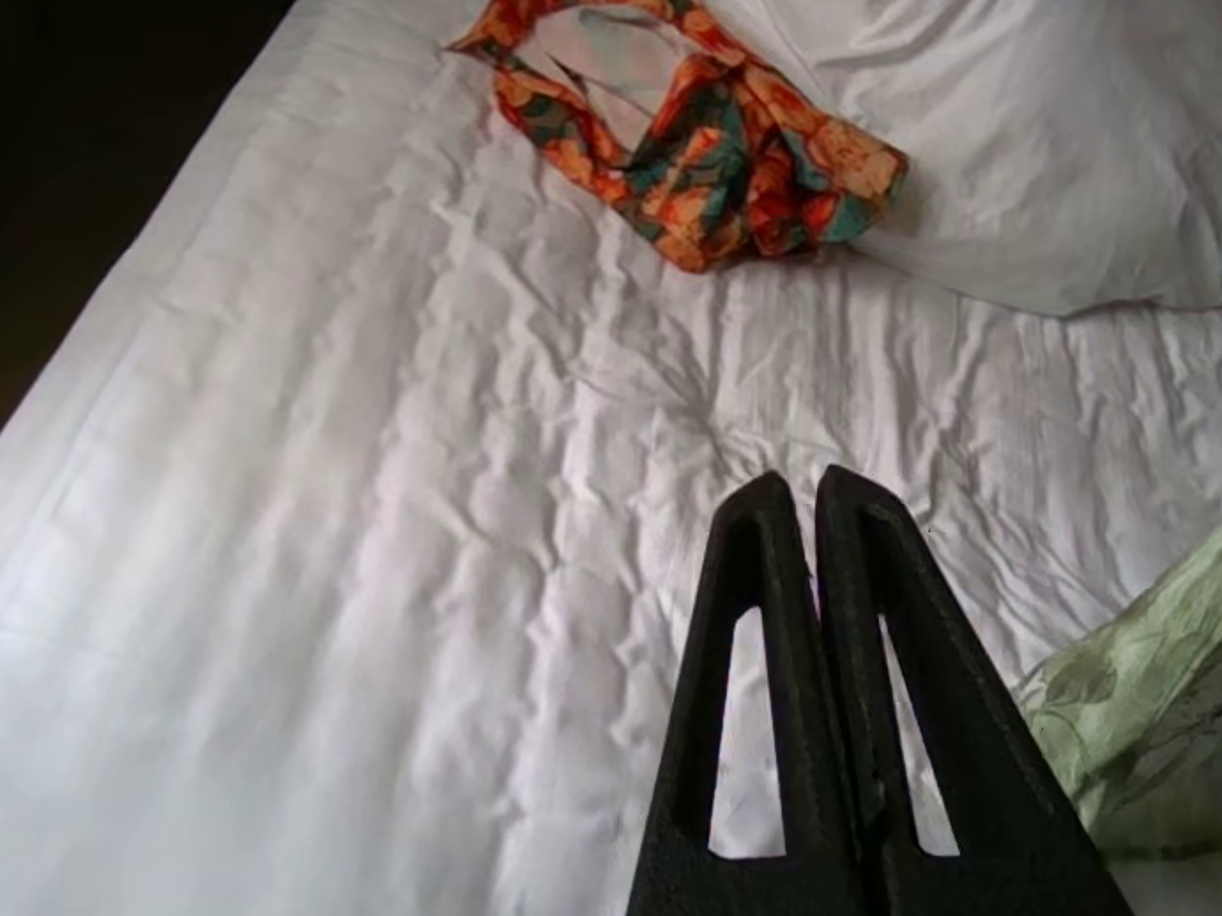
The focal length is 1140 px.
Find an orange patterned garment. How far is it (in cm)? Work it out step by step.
Pixel: (702, 138)
Opposite edges: (604, 202), (737, 39)
Span in pixels = sqrt((737 - 604)^2 + (202 - 39)^2) = 210 px
True span ≈ 19.9 cm
Distance = focal length * true span / span in pixels = 1140 * 19.9 / 210 = 108.0 cm
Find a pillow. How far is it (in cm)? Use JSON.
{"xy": [1072, 105], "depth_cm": 108.9}
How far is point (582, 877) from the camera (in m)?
0.658
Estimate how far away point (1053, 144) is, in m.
1.098
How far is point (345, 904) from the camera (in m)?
0.600
